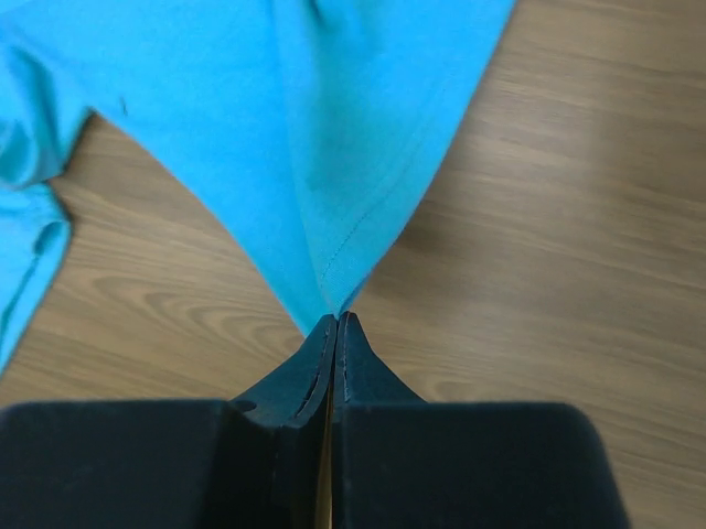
Estimate the distance between the camera and the surface at [30, 120]. (in centimetres) Just the number.
Answer: 23.4
Estimate how far from the lens the surface at [267, 161] is. (in centimetres) Just the number.
Answer: 22.7
What depth would a depth sensor at the camera report for the surface at [652, 444]? (in centimetres) Just the number.
Answer: 22.8
Can you measure the surface at [267, 161] to the surface at [30, 120]? (in centimetres) Just the number.
Answer: 13.4
In terms of depth, which comes first from the camera: the surface at [126, 389] or the surface at [686, 301]?
Answer: surface at [686, 301]
